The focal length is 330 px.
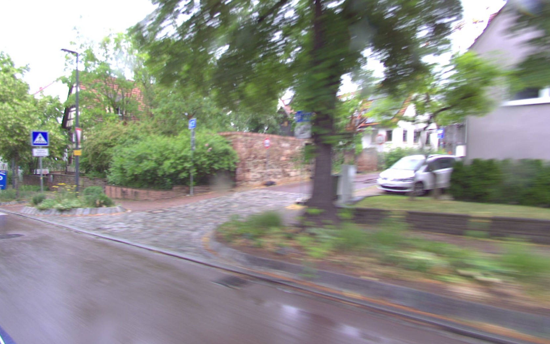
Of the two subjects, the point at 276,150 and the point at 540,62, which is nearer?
the point at 540,62

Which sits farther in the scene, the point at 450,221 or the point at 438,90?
the point at 438,90

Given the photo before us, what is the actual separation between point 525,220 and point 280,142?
1497cm

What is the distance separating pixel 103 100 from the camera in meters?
27.0

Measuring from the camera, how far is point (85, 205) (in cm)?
1217

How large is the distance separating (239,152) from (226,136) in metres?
1.32

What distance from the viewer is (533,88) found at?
15.9 m

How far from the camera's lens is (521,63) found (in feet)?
17.0

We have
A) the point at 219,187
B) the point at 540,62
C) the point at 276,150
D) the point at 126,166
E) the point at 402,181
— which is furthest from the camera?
the point at 276,150

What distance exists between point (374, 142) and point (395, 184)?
20034mm

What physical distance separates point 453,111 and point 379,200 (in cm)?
435

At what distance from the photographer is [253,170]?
1912 centimetres

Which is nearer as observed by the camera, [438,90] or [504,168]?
[504,168]

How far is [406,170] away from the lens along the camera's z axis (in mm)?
14931

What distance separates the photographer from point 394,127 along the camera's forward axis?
13.3m

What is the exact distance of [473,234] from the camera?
277 inches

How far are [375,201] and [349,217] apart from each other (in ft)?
15.1

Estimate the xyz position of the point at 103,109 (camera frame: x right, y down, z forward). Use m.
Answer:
(-13.66, -4.78, 25.07)

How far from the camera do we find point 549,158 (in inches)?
428

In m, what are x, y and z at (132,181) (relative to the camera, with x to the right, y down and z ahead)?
(-7.85, 0.51, 17.50)

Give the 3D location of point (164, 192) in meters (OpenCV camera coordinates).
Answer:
(-5.45, 0.96, 15.80)

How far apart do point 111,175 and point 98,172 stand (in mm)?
4538

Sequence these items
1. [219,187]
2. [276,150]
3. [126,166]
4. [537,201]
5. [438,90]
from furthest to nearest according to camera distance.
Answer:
[276,150] > [219,187] > [126,166] > [438,90] > [537,201]
